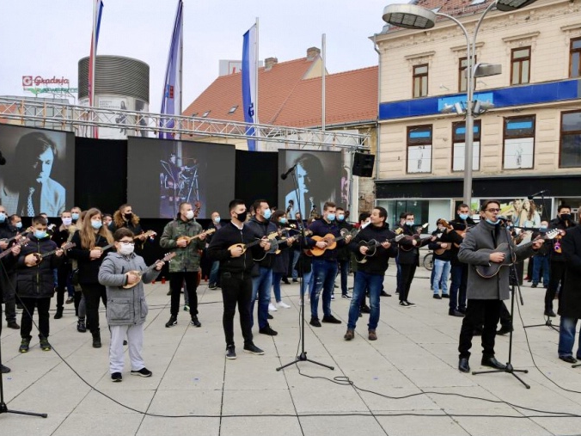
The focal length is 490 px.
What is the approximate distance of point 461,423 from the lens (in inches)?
167

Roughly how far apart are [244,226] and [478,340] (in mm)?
3926

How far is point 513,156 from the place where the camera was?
22502 mm

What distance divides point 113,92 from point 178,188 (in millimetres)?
17155

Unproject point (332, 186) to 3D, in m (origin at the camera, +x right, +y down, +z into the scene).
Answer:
(1.52, -1.16, 17.64)

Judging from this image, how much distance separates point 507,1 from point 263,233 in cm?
910

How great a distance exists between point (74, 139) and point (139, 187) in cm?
214

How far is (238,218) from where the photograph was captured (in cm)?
639

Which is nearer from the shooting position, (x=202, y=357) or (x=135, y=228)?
(x=202, y=357)

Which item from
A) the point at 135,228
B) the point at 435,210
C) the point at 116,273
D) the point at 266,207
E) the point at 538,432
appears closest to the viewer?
the point at 538,432

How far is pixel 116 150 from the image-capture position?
14.0 m

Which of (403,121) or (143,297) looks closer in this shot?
(143,297)

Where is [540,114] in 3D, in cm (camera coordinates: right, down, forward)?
(1126, -465, 2181)

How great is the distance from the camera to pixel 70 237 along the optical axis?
23.2 feet

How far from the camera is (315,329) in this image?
25.7 ft

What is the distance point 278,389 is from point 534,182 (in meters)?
20.3

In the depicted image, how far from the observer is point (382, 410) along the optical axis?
14.8ft

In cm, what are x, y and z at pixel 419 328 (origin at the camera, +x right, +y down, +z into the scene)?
(214, 184, 803)

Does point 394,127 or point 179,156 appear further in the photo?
point 394,127

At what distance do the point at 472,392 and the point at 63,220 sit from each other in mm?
8533

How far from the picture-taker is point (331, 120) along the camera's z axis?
95.9 feet

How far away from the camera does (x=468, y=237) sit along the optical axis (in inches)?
230

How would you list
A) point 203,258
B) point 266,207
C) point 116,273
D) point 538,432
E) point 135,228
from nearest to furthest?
1. point 538,432
2. point 116,273
3. point 266,207
4. point 135,228
5. point 203,258
